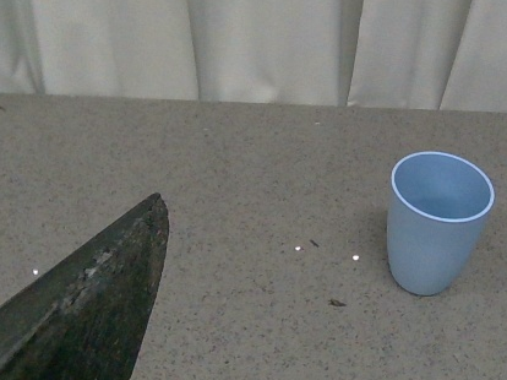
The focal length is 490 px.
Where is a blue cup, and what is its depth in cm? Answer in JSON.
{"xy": [437, 221], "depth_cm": 34.4}
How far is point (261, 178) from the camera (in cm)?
52.8
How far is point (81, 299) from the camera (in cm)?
7.0
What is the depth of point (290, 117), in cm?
63.2
